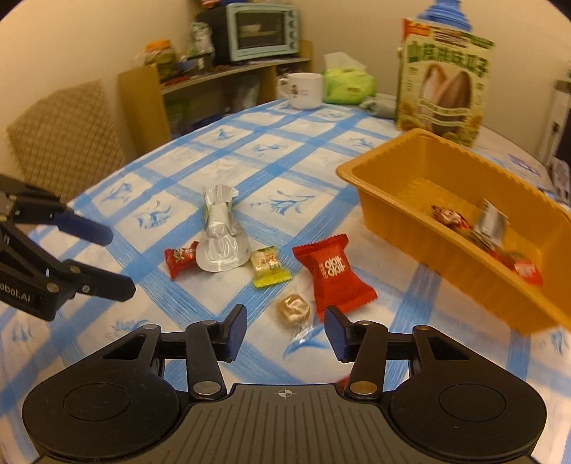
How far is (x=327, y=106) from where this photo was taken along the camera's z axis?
60.0cm

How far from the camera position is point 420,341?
2.98 inches

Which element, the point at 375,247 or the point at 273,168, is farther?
the point at 273,168

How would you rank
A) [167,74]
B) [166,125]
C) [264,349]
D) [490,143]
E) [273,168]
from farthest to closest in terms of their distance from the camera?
[167,74] → [166,125] → [490,143] → [273,168] → [264,349]

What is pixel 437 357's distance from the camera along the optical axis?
72mm

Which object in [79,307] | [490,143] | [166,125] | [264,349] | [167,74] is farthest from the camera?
[167,74]

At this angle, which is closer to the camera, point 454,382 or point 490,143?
point 454,382

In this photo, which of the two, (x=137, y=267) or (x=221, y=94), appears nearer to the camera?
(x=137, y=267)

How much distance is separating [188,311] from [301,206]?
0.557ft

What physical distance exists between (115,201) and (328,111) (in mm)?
495

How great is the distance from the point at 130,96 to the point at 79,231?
1.02 meters

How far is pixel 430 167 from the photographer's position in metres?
0.33

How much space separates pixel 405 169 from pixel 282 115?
0.34 m

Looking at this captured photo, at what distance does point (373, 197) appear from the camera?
0.23m

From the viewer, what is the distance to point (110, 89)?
2.752 feet

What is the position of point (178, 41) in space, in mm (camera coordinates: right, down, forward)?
(-523, -1003, 937)

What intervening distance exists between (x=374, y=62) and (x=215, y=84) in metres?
0.86

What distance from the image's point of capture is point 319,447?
0.131 ft

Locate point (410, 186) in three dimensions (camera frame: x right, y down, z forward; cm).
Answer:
(17.0, -8.3, 33.1)

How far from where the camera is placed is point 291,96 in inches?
21.95

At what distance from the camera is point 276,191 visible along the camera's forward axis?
32.8 centimetres

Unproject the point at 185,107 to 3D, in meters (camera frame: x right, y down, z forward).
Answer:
(-0.521, -0.726, 1.181)

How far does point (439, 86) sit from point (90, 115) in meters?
1.10
